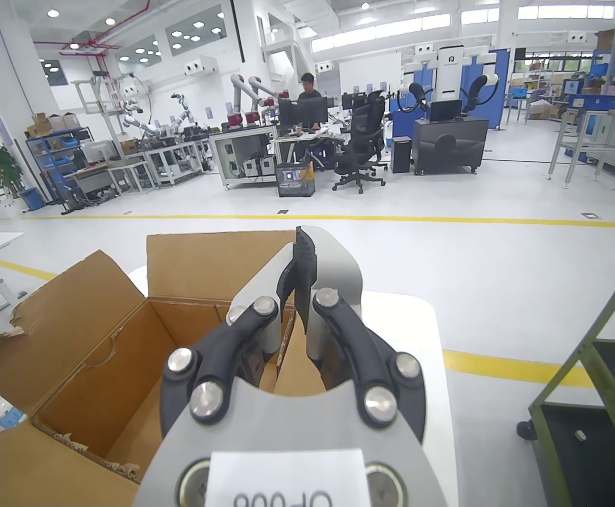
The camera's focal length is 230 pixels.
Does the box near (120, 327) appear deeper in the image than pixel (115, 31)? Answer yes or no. no
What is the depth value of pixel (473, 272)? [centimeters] 144.4
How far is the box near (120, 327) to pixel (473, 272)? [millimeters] 1788
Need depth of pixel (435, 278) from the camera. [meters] 1.449
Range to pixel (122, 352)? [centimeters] 38.0
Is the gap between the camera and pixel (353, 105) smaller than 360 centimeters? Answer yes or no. yes
